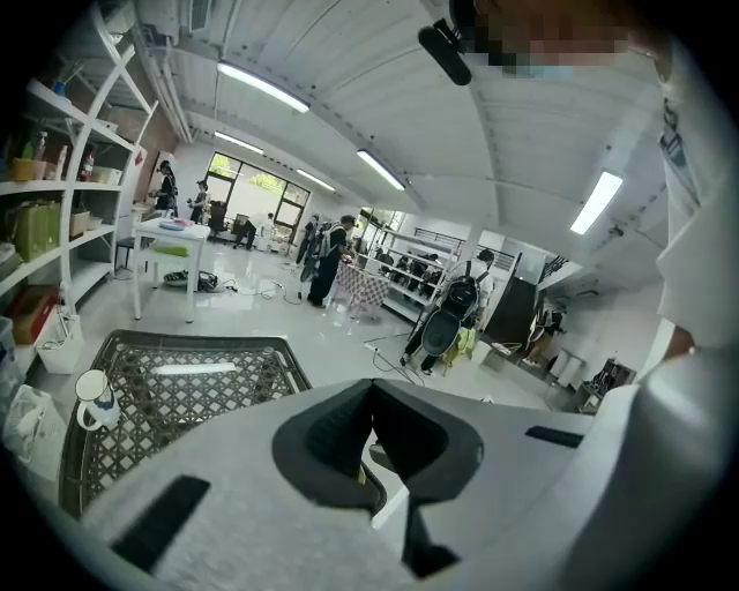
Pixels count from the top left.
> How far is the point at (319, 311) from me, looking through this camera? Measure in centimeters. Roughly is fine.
264 cm
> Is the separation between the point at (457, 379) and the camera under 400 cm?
yes
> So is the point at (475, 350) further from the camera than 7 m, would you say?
no
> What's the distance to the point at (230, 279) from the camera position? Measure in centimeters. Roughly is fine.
231 cm
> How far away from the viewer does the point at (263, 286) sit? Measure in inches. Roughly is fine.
103 in
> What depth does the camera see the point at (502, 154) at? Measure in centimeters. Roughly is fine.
148 cm
